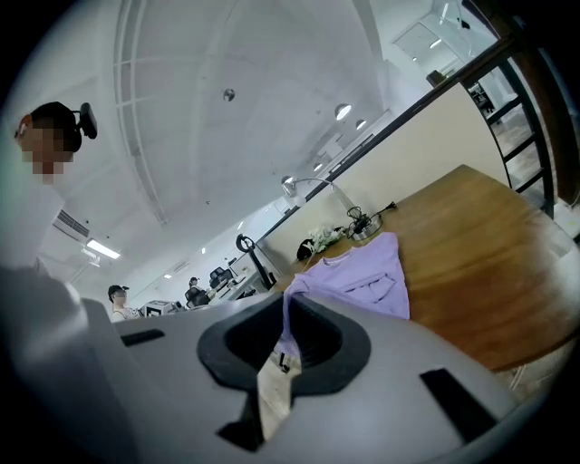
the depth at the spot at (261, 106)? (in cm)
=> Approx. 253.4 centimetres.
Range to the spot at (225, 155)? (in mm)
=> Approx. 3234 millimetres.
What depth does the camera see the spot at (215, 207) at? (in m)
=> Approx. 4.109 metres.
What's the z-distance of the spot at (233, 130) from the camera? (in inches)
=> Approx. 108.3 inches.
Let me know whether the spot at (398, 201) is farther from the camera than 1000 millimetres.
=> No.
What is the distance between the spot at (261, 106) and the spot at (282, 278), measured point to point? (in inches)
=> Approx. 141.5 inches.
